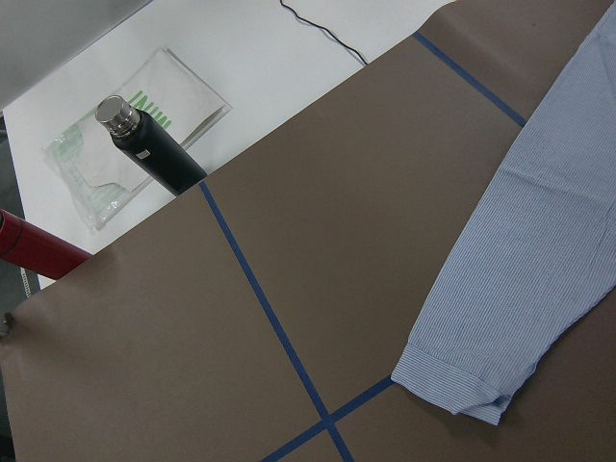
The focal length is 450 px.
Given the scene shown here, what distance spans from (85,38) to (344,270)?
3.276ft

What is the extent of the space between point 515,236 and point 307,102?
46.9cm

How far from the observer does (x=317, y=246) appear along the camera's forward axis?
1.927 feet

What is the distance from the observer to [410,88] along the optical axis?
2.112ft

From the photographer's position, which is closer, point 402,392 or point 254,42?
point 402,392

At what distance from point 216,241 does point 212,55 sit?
0.524 m

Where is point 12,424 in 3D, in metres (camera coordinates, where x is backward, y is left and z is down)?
(-0.621, 0.414, 0.267)

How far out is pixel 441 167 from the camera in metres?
0.578

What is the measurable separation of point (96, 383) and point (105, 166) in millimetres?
485

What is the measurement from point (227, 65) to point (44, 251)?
1.703 feet

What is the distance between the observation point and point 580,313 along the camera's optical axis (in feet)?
1.511

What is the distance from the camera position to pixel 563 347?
0.455 metres

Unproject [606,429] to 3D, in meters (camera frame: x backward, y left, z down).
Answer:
(-0.416, -0.279, 0.184)

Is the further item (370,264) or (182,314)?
(182,314)

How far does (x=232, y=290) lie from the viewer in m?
0.599

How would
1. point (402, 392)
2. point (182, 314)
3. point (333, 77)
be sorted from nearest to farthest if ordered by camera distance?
point (402, 392), point (182, 314), point (333, 77)

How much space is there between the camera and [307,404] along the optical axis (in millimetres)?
510

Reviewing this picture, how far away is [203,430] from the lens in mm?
535

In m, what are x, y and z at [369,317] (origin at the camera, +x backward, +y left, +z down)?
(-0.529, -0.072, 0.099)

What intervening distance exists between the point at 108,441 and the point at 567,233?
1.991 ft

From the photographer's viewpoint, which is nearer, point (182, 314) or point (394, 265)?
point (394, 265)

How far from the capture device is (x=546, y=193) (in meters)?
0.521

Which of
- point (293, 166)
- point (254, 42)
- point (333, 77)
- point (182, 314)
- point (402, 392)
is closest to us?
point (402, 392)
